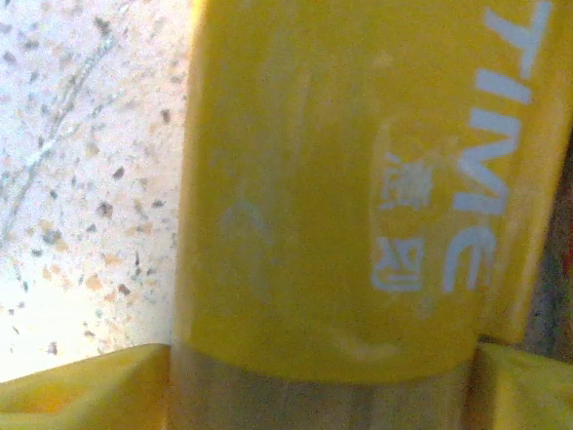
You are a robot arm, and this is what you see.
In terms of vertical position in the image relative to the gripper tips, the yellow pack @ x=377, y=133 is further up.
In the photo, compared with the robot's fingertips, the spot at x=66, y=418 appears lower.
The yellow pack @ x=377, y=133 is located 5.9 centimetres from the end effector's fingertips.
